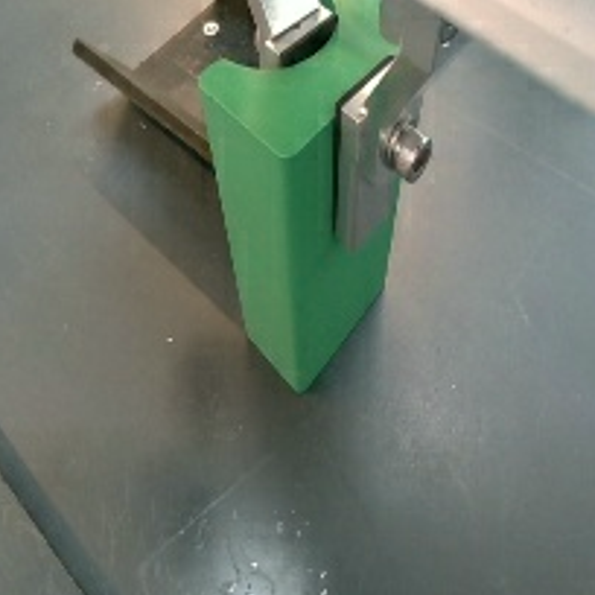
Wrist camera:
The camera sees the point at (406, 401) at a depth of 18.7 cm.
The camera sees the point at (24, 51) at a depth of 29.2 cm.
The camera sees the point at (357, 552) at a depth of 16.5 cm.
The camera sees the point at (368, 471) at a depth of 17.6 cm.
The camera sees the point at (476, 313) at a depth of 20.3 cm.
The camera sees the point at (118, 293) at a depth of 21.3 cm.
